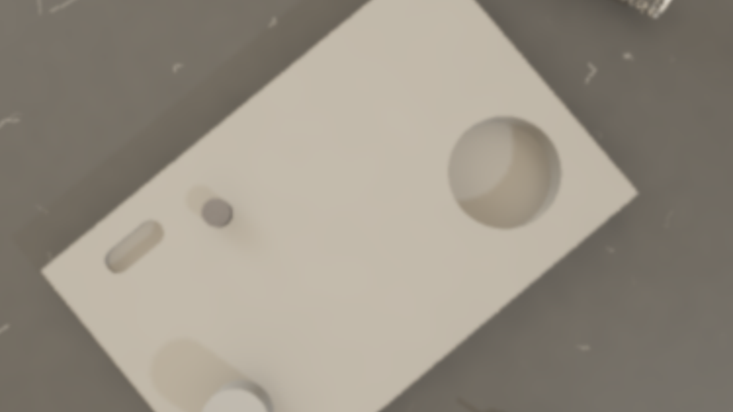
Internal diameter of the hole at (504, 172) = 4.0 cm
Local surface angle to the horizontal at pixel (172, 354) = 0 degrees
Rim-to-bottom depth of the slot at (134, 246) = 0.4 cm
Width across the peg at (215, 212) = 1.0 cm
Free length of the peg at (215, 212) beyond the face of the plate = 0.6 cm
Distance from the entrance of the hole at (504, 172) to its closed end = 1.5 cm
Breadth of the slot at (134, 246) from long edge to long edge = 0.9 cm
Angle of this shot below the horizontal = 86 degrees
